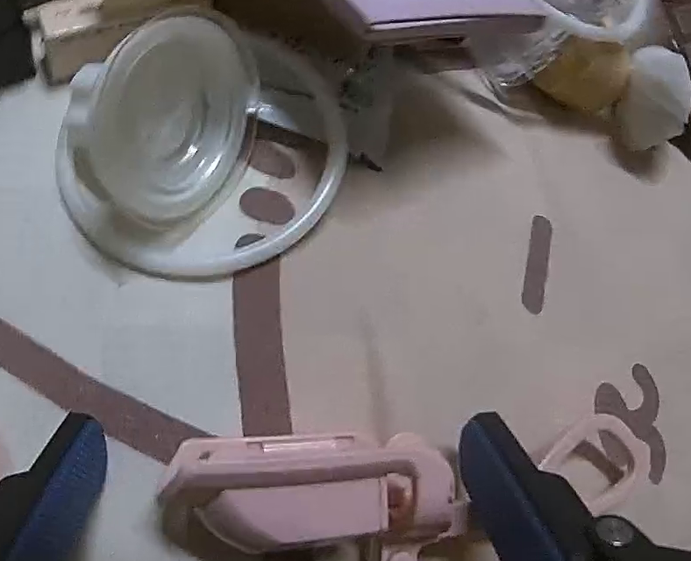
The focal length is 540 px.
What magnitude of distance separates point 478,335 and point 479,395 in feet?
0.055

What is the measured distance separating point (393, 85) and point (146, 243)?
0.322ft

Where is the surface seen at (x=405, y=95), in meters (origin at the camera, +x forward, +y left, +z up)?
(0.173, -0.021, 0.061)

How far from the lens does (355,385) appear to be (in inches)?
5.02

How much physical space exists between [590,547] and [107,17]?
171 mm

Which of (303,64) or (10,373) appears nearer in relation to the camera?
(10,373)

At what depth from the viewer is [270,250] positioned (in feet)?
0.447

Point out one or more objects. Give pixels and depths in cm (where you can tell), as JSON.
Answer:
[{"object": "pink sheath", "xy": [310, 491], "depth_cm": 9.8}, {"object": "white ring", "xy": [164, 140]}]

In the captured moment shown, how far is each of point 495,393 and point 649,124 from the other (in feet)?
0.386

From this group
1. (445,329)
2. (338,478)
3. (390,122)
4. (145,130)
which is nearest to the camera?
(338,478)

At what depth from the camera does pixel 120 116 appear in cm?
11.1

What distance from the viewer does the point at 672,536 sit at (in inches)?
5.15

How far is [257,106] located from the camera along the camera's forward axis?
0.147 m

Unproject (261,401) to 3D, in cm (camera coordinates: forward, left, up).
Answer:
(12.0, 1.9, -2.8)

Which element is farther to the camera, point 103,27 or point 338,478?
point 103,27

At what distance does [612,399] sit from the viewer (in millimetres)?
144

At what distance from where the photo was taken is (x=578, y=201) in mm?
171

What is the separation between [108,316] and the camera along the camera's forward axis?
0.390ft
